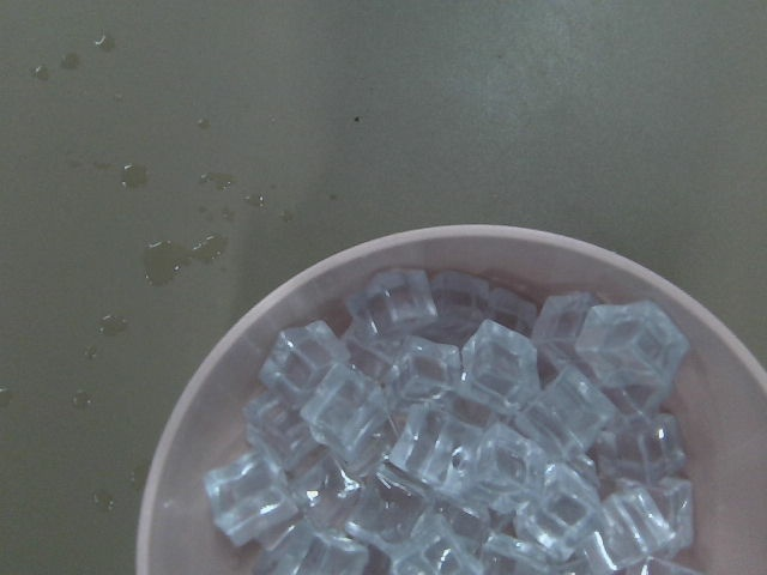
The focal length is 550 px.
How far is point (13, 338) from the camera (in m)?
0.272
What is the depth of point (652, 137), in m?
0.257
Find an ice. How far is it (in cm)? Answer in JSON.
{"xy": [305, 352], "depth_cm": 19.8}
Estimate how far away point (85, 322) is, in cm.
27.0
